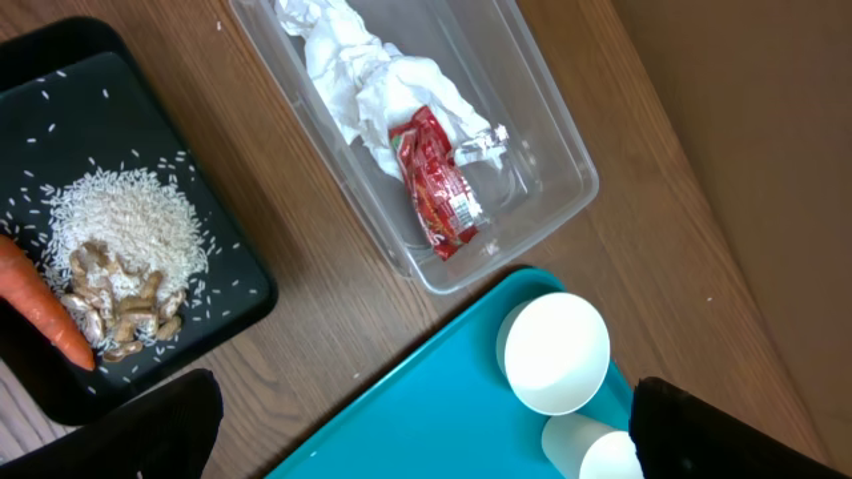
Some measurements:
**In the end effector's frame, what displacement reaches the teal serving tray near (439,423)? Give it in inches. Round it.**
Right by 1 inch, down by 11 inches, forward by 10 inches

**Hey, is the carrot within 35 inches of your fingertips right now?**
Yes

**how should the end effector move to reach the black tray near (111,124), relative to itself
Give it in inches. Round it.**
Left by 10 inches, up by 0 inches, forward by 12 inches

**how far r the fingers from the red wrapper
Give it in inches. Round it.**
About 13 inches

